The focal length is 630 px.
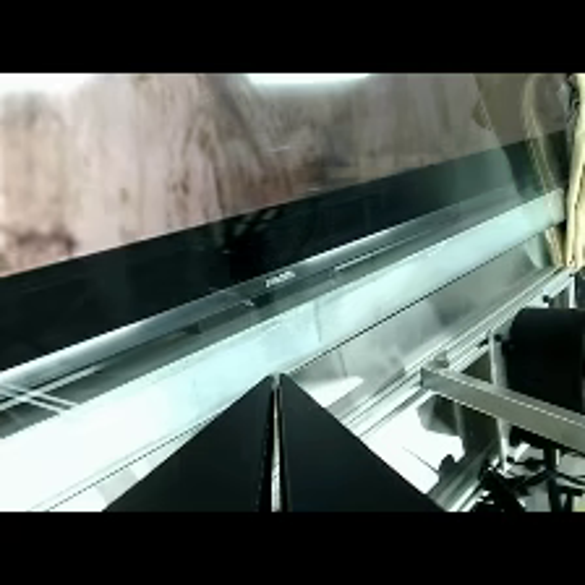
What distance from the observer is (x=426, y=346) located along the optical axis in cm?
54.5

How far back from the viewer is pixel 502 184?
2.229ft

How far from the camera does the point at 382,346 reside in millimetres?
496

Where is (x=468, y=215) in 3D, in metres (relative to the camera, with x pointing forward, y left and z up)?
(0.619, -0.193, 0.086)

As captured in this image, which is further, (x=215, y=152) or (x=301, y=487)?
(x=215, y=152)

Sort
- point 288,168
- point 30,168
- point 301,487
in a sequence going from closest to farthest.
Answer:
1. point 301,487
2. point 30,168
3. point 288,168

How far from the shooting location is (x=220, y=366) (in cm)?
37.1

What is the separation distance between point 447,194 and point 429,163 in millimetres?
43

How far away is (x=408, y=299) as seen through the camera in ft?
1.715

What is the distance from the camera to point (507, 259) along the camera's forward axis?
2.200 feet

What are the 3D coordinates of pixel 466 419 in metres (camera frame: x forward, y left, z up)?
(0.569, -0.175, -0.106)

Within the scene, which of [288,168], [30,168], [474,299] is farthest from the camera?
[474,299]

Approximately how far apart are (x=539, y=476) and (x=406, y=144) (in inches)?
13.91

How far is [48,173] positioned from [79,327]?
0.259 ft

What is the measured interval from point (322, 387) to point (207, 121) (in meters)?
0.197

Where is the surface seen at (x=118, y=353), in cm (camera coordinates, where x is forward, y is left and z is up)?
(33.8, 8.3, -2.8)

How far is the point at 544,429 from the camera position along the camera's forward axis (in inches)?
15.94

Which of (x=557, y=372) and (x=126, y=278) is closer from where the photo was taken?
(x=126, y=278)

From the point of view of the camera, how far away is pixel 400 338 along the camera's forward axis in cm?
51.6

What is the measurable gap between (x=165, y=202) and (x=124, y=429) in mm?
128

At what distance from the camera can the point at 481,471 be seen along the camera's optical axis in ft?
1.937

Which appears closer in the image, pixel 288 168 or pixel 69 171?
pixel 69 171

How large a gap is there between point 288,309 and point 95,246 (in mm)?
143
